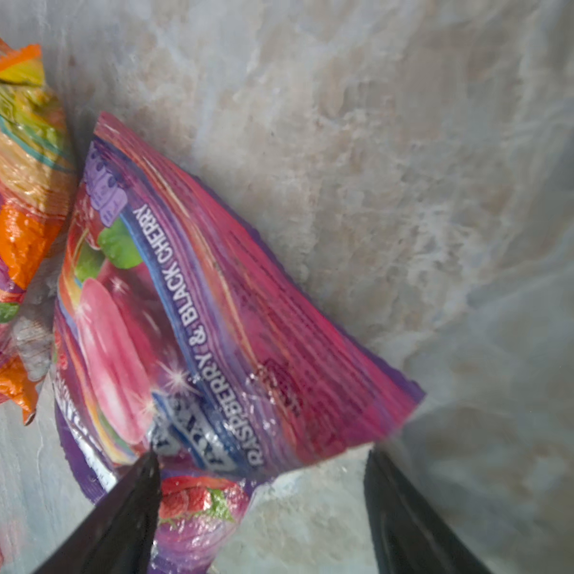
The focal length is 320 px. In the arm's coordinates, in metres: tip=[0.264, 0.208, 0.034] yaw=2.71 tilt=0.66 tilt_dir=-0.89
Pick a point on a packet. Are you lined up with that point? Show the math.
Packet: at (2, 174)
Going straight down, the gripper lands at: (295, 431)
Offset right in the image ≈ -0.090 m
Offset up in the image ≈ 0.082 m
Image right, in the arm's axes = (cos(yaw), sin(yaw)) = (cos(2.71), sin(2.71)) = (-0.908, 0.418)
Image up, in the arm's axes = (-sin(yaw), cos(yaw)) = (-0.418, -0.908)
Move = offset right × image right + offset up × image up = -0.090 × (-0.908, 0.418) + 0.082 × (-0.418, -0.908) = (0.047, -0.112) m
New position = tip + move = (0.264, 0.208) + (0.047, -0.112) = (0.311, 0.096) m
Length of the move = √(0.047² + (-0.112)²) = 0.121 m
Lined up (within 0.02 m)? 0.121 ≥ 0.02, so no
